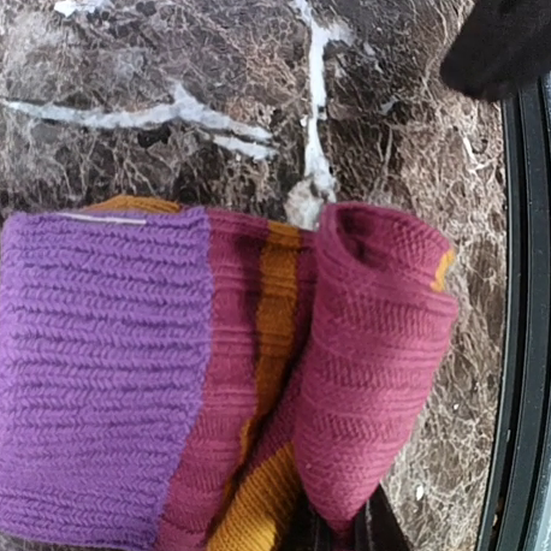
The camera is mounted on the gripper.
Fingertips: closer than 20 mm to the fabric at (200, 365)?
No

